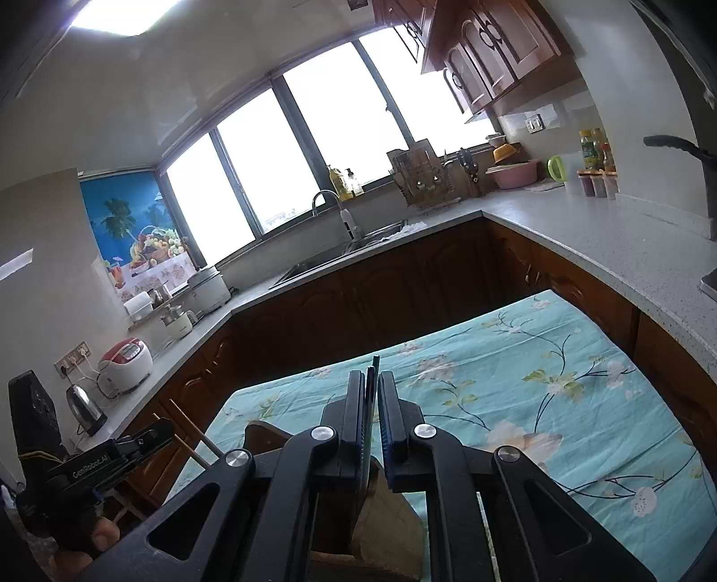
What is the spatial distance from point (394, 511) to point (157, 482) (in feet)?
3.516

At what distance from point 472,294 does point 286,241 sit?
1201 mm

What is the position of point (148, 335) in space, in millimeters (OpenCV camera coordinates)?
(-1282, 168, 1263)

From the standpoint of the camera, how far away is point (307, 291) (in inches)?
49.79

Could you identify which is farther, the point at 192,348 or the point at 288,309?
the point at 288,309

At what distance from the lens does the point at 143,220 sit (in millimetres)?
1485

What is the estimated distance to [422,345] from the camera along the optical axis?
454 mm

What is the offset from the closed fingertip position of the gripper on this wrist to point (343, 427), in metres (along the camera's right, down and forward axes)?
(-0.008, 0.002, -0.048)

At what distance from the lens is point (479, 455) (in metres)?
0.066

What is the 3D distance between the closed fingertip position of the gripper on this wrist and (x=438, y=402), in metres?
0.240

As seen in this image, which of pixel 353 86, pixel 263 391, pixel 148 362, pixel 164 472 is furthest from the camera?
pixel 353 86

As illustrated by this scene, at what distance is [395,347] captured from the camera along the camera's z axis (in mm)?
482

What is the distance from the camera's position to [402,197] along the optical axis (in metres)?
1.493

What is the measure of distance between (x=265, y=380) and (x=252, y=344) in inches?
8.85

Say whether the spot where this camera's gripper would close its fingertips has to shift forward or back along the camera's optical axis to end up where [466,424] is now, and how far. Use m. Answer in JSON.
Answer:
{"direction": "forward", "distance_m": 0.151}

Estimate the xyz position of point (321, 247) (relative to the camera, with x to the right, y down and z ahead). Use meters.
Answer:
(-0.271, -0.372, 1.701)

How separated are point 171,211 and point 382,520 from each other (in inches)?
98.03

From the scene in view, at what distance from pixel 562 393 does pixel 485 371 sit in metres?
0.115

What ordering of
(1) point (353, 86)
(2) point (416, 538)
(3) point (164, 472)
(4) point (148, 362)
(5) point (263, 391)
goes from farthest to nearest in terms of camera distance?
(1) point (353, 86), (4) point (148, 362), (3) point (164, 472), (5) point (263, 391), (2) point (416, 538)

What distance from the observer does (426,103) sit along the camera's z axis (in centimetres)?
134.3

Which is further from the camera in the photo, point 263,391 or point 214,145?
point 214,145

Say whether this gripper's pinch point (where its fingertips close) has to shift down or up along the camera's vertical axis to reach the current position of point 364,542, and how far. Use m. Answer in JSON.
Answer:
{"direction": "down", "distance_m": 0.087}

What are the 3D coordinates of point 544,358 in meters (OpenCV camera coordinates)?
(0.237, 0.068, 0.303)

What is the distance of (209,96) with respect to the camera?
4.036 feet

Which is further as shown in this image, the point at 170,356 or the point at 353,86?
the point at 353,86

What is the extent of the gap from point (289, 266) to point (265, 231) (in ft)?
1.135

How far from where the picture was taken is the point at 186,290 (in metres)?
1.578
